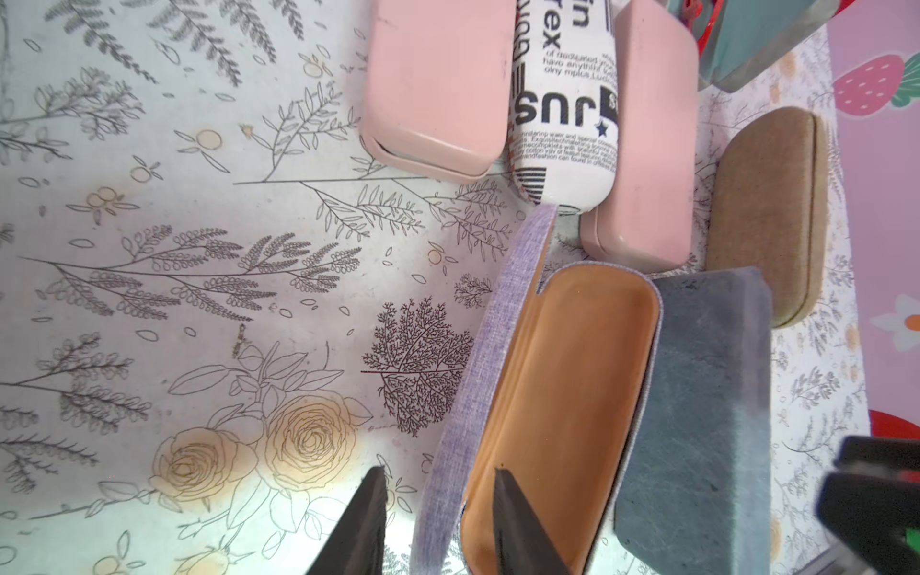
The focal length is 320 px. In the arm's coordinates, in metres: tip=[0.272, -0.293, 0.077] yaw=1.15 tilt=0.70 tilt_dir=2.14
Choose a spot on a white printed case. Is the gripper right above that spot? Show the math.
White printed case: at (568, 109)
Spot straight below the gripper: (392, 421)
Error right in the picture ≈ 0.082 m
Error up in the picture ≈ 0.148 m
Picture right, in the arm's axes = (cos(yaw), sin(yaw)) = (cos(1.15), sin(1.15)) = (0.408, 0.913)
Picture up, in the arm's axes = (-sin(yaw), cos(yaw)) = (-0.913, 0.408)
Move = error right · picture right + error up · picture up = 0.082 · (0.408, 0.913) + 0.148 · (-0.913, 0.408) = (-0.102, 0.135) m
Goal = tip + move = (0.272, -0.293) + (-0.102, 0.135) = (0.170, -0.158) m
Distance to move = √((-0.102)² + 0.135²) = 0.169 m
Lined up (within 0.02 m)? 0.169 ≥ 0.02, so no
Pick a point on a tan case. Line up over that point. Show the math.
Tan case: at (766, 214)
Spot straight below the gripper: (392, 421)
Error right in the picture ≈ 0.259 m
Error up in the picture ≈ 0.117 m
Picture right, in the arm's axes = (cos(yaw), sin(yaw)) = (cos(1.15), sin(1.15)) = (0.408, 0.913)
Picture up, in the arm's axes = (-sin(yaw), cos(yaw)) = (-0.913, 0.408)
Move = error right · picture right + error up · picture up = 0.259 · (0.408, 0.913) + 0.117 · (-0.913, 0.408) = (-0.001, 0.284) m
Goal = tip + move = (0.272, -0.293) + (-0.001, 0.284) = (0.271, -0.009) m
Distance to move = √((-0.001)² + 0.284²) = 0.284 m
Lined up before the move (within 0.02 m)? 0.284 ≥ 0.02, so no
